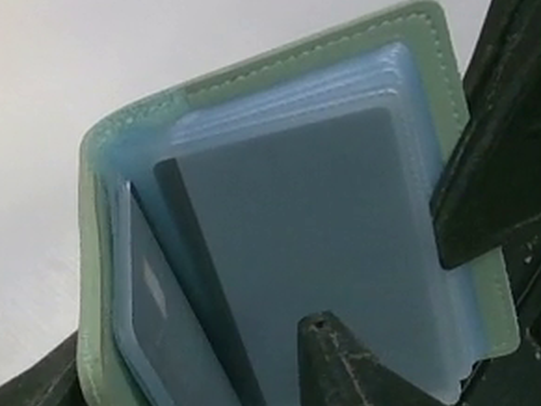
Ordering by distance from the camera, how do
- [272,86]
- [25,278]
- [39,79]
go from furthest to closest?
[39,79] > [25,278] > [272,86]

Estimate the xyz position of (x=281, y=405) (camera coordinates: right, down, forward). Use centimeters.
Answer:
(0.3, 5.5, 19.7)

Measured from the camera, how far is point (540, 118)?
15.5 centimetres

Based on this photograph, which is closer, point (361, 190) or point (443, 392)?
point (361, 190)

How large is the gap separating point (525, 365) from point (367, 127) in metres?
0.339

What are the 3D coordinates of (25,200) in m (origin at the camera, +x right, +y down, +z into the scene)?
(-0.133, -0.001, 0.389)

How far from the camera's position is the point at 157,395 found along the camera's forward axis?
121 millimetres

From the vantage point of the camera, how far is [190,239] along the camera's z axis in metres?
0.174

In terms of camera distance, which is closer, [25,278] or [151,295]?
[151,295]

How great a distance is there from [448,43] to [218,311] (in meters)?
0.084

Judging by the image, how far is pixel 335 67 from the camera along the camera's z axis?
16.0cm

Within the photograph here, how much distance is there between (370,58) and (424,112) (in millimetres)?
18

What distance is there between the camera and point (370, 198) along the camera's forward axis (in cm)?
16.7

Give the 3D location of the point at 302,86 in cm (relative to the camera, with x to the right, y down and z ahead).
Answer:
(0.7, -2.5, 16.1)

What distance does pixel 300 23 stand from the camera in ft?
1.699

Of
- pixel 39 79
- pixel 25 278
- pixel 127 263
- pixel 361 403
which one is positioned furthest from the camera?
pixel 39 79

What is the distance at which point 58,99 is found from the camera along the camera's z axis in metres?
0.425

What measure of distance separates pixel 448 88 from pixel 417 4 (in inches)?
0.80

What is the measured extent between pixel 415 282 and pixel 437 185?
0.96 inches

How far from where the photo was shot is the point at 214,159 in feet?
0.537

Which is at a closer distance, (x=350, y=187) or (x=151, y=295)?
(x=151, y=295)

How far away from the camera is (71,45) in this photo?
44.6 centimetres

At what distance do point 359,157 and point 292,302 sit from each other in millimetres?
42
